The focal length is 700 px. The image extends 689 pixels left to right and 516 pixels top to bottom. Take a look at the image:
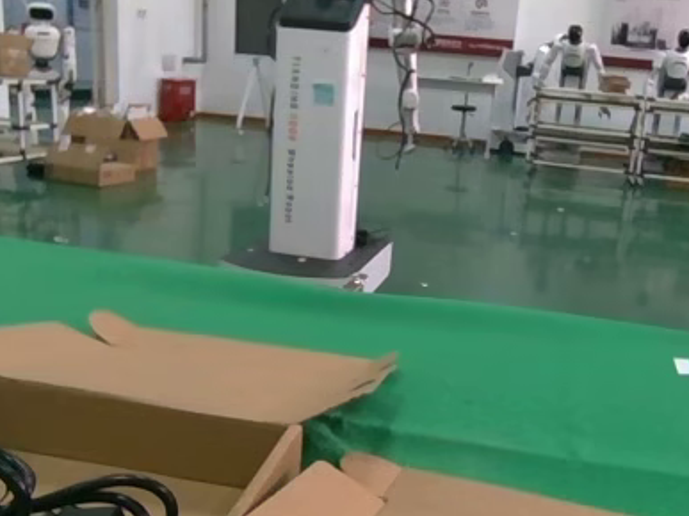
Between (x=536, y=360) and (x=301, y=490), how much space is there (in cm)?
34.9

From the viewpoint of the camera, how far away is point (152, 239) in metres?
3.82

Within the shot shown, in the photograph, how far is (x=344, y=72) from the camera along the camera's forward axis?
8.196 feet

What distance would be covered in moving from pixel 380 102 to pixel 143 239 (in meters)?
3.25

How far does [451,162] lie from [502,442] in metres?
5.67

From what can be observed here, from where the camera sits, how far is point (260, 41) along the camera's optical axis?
664.6 centimetres

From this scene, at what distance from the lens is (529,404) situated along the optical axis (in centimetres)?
58.6

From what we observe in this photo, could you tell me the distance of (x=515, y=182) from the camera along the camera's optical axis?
5491mm

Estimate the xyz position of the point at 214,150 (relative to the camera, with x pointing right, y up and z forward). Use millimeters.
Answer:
(-1091, 920, 6116)

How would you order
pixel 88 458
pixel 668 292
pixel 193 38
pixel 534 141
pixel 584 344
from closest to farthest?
pixel 88 458, pixel 584 344, pixel 668 292, pixel 534 141, pixel 193 38

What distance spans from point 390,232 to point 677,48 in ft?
11.63

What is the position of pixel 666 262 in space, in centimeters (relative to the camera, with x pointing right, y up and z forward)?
(180.1, -2.5, 372.3)

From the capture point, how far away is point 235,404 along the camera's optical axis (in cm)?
49.9

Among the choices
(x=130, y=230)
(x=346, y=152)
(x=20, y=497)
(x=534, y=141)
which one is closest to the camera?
(x=20, y=497)

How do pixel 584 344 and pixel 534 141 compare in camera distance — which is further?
pixel 534 141

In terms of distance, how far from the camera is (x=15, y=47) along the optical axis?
4.76m

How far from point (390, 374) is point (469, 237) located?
348.3 centimetres

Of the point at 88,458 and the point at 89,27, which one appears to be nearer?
the point at 88,458

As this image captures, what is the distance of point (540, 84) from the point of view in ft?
19.45

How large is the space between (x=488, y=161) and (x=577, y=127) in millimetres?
834

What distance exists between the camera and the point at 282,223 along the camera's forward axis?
269.8 cm

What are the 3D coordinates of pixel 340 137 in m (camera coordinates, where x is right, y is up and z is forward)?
(-0.008, 0.436, 2.550)

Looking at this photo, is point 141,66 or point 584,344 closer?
point 584,344
